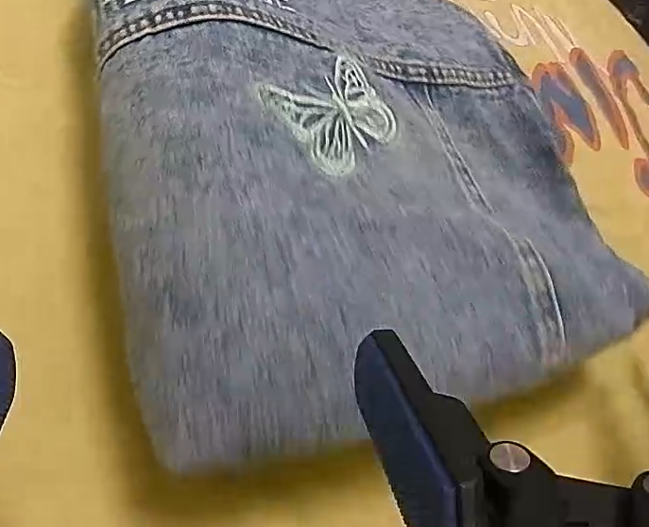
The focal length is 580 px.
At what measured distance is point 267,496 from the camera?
0.215 m

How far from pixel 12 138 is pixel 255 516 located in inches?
7.84

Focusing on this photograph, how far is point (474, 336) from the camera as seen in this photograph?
0.205 m

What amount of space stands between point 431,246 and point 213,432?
102 millimetres

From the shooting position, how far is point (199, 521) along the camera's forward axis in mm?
199

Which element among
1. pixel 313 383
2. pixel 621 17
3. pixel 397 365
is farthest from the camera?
pixel 621 17

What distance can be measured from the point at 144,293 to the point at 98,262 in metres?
0.059

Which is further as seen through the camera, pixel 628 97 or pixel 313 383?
pixel 628 97

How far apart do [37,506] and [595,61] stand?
0.670 meters

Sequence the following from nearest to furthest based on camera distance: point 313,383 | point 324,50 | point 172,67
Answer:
point 313,383
point 172,67
point 324,50

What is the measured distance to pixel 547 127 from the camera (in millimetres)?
298

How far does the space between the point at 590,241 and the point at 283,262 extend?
0.161m

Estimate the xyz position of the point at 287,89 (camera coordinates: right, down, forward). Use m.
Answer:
(-0.013, -0.069, 0.225)

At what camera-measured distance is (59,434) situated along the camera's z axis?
0.191 meters

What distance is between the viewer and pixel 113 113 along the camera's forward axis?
21.0 cm

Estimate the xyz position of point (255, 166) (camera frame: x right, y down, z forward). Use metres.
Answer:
(-0.024, -0.034, 0.201)

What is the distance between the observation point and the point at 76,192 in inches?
9.46

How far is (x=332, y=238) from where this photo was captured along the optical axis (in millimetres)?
198

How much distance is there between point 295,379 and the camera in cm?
17.5

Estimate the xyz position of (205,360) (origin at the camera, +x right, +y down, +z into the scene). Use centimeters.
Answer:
(-3.5, 2.9, 17.2)

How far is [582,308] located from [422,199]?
0.282 ft

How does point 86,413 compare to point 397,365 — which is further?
point 86,413

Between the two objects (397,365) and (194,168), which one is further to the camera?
(194,168)
